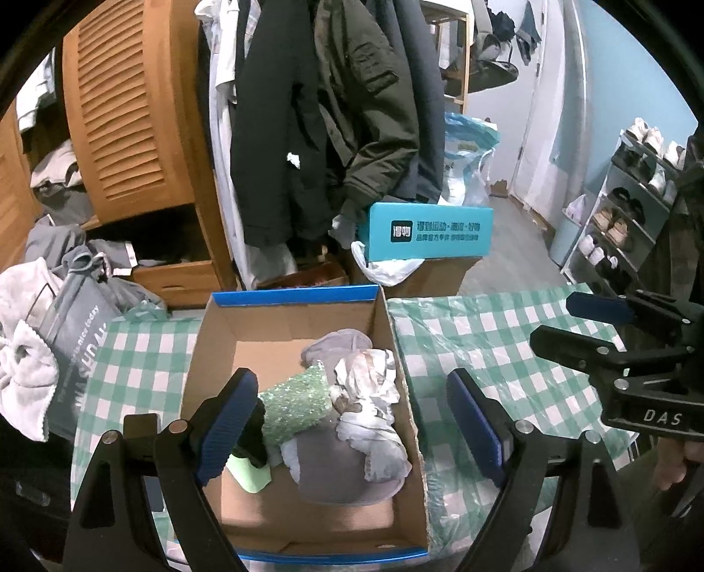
(1) depth check: the spot at pixel x=181, y=236 vs the spot at pixel x=566, y=291, which is farther
Solution: the spot at pixel x=181, y=236
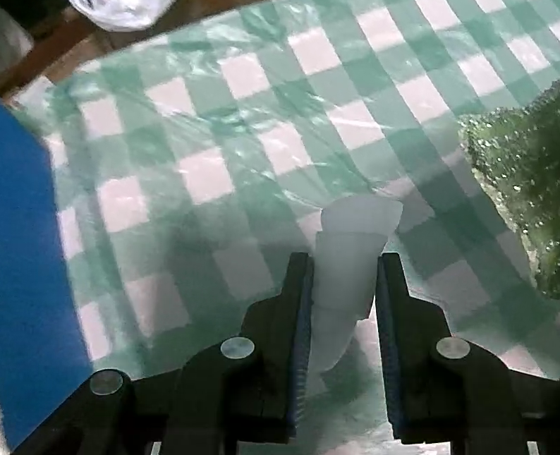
(2) depth check: the spot at pixel x=398, y=407 vs the spot at pixel x=238, y=110, which is farther
Solution: the spot at pixel x=238, y=110
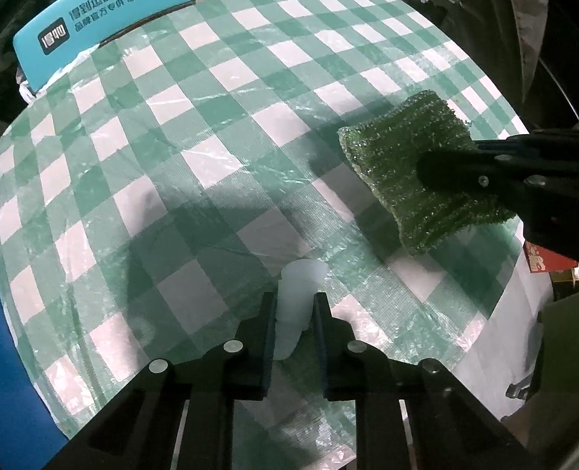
(3) depth check: the spot at pixel x=386, y=369 vs the spot at pixel x=176, y=204, which is farther
Solution: the spot at pixel x=176, y=204
